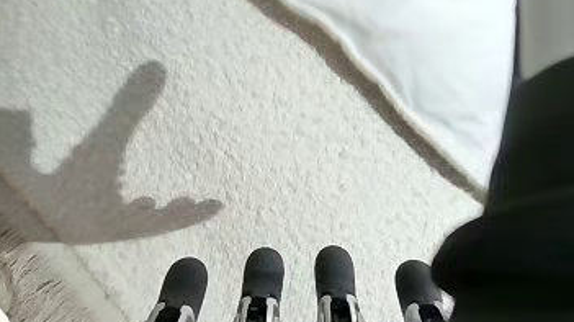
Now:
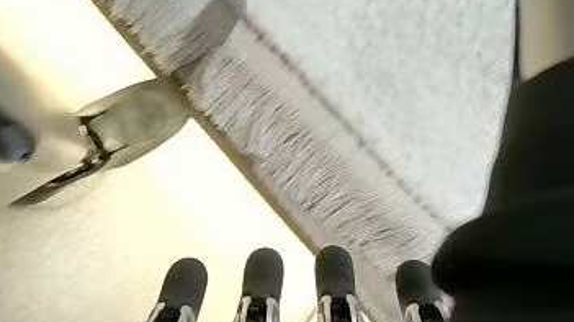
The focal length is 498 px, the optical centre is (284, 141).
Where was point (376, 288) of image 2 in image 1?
out of view
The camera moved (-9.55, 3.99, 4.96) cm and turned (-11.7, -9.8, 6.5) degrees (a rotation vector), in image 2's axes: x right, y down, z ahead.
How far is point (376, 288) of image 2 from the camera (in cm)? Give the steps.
Match in image 1: out of view, so can't triangulate
Depth ≈ 36.0 cm
